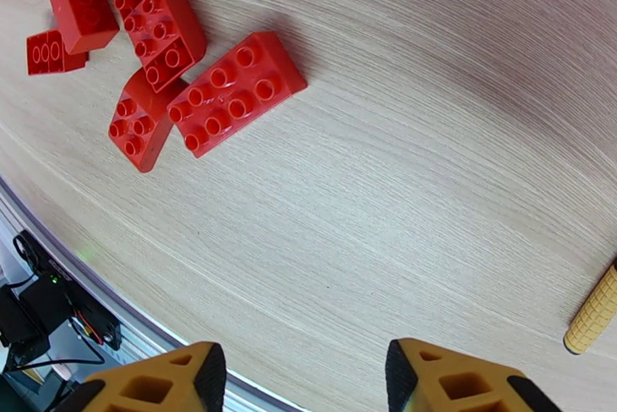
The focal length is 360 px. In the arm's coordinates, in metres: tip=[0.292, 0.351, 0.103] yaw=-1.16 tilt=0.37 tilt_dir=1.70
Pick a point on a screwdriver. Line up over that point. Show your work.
Screwdriver: at (579, 332)
Spot straight below the gripper: (372, 214)
Error right in the picture: about 0.132 m
Error up in the picture: about -0.049 m
Picture right, in the arm's axes = (cos(yaw), sin(yaw)) = (cos(-1.16), sin(-1.16)) = (0.399, -0.917)
Picture up, in the arm's axes = (-sin(yaw), cos(yaw)) = (0.917, 0.399)
Move = error right * picture right + error up * picture up = 0.132 * (0.399, -0.917) + (-0.049) * (0.917, 0.399) = (0.008, -0.141) m
New position = tip + move = (0.292, 0.351) + (0.008, -0.141) = (0.300, 0.210) m
Distance to move = sqrt(0.008^2 + (-0.141)^2) = 0.141 m
Lined up already (within 0.02 m)? 0.141 >= 0.02, so no
